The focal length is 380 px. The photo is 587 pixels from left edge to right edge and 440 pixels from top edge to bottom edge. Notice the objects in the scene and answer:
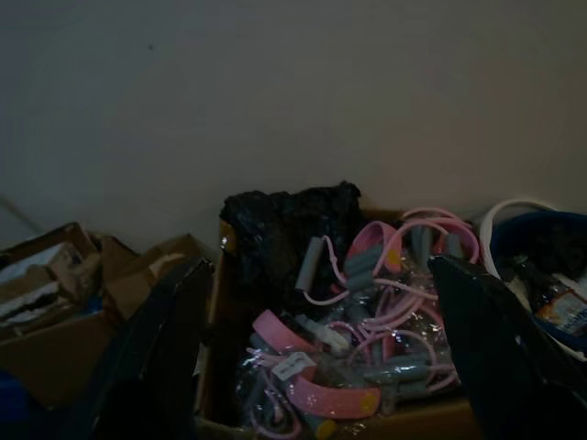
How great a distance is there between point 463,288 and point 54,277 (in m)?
0.947

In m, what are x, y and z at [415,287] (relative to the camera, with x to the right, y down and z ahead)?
(0.204, 0.118, 0.644)

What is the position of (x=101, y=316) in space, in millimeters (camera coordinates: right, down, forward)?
(-438, 221, 838)

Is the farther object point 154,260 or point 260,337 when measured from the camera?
point 154,260

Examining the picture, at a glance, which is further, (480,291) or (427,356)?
(427,356)

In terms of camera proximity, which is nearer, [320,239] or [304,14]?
[304,14]

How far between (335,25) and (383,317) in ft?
1.572

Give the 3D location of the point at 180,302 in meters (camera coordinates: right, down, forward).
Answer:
(-0.025, 0.018, 0.081)

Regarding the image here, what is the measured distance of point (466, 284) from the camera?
8.9cm

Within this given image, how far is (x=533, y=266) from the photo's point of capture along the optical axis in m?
0.753

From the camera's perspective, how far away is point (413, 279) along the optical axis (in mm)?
653

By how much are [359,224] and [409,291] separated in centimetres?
20.6

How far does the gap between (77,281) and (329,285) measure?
58.5 cm

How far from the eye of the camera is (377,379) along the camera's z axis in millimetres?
592

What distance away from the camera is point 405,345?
611 mm

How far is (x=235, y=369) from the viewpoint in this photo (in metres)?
0.624

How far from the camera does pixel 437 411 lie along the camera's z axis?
1.847 ft

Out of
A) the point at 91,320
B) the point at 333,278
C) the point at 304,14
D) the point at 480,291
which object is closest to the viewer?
the point at 480,291

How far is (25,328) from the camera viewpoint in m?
0.829

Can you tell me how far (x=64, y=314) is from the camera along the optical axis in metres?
0.835

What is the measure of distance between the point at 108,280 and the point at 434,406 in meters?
0.730

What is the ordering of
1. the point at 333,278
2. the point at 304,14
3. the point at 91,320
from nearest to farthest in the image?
the point at 304,14
the point at 333,278
the point at 91,320

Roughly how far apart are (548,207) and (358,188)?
410 mm
